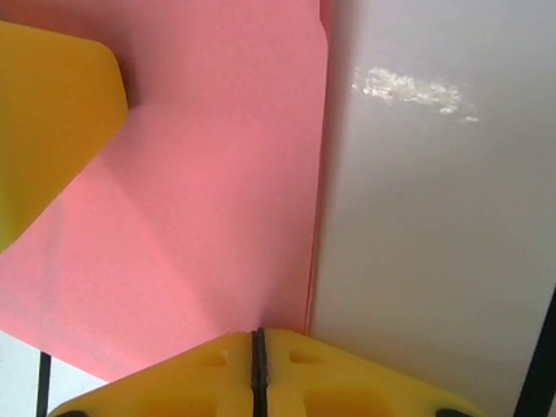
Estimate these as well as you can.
Relative to the claw's center line in the wrist camera, how far up or down is the pink sheet located at <177, 242> (millimetres)? Tell me briefly.

Just 14 millimeters up.

Need depth of the pink sheet located at <177, 242> from the camera. Give it in millimetres. Answer in a sentence.

It's roughly 101 millimeters from the lens.

With respect to the gripper, is the pink sheet located at <177, 242> located on the left or on the right? Tell me briefly.

Hmm, left.

